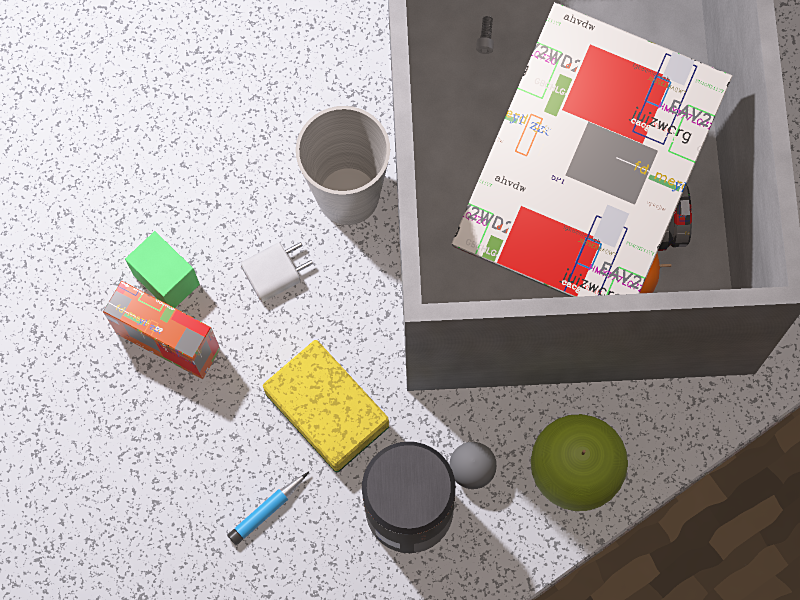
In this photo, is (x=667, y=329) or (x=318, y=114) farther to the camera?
(x=318, y=114)

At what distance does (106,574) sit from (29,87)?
450 millimetres

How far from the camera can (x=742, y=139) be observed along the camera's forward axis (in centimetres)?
147.5

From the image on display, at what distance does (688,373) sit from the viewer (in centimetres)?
152.1

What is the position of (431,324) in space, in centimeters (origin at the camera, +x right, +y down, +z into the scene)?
(2.4, 1.8, 133.4)

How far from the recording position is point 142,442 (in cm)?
152.5

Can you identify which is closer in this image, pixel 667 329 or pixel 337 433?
pixel 667 329

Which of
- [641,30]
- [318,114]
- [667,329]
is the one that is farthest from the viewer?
[641,30]

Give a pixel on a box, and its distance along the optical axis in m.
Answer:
[591,158], 1.406 m

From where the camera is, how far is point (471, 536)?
149.9cm

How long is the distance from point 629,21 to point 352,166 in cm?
28.9

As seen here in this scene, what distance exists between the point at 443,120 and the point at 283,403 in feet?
0.99

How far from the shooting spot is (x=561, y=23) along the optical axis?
140.8 cm

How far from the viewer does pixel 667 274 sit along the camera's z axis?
1558 millimetres

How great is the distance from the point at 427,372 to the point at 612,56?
29.9 centimetres

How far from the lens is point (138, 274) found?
5.017 feet

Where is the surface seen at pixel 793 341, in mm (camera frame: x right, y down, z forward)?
(340, 36, 1543)

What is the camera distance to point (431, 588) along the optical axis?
1487 millimetres

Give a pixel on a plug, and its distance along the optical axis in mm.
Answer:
(272,271), 1545 mm
